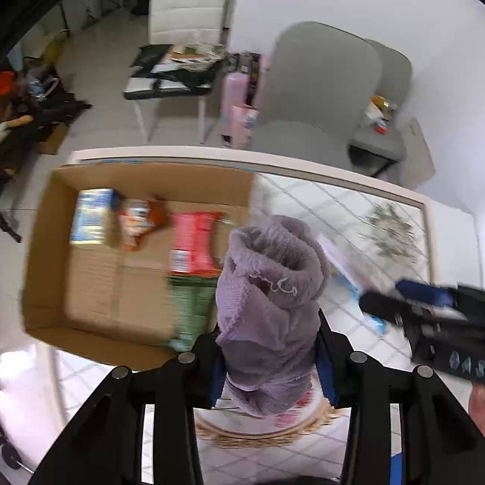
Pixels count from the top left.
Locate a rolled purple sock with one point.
column 272, row 294
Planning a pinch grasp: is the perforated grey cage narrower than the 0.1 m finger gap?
I don't see a perforated grey cage.
